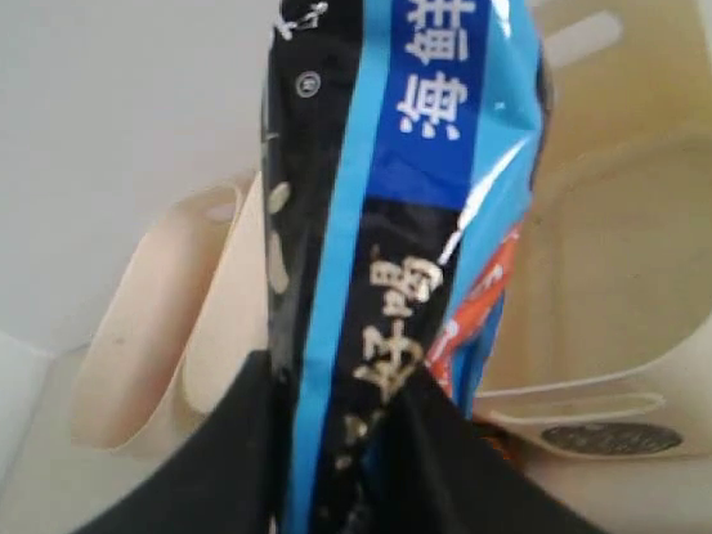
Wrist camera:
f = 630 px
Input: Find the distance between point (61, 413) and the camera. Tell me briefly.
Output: 989 millimetres, roughly.
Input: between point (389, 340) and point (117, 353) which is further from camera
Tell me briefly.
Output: It would be point (117, 353).
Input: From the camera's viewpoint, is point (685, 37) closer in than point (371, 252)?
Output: no
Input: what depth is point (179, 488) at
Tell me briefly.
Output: Somewhere near 72 millimetres.
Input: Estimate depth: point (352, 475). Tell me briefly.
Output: The camera is 88 millimetres from point (352, 475).
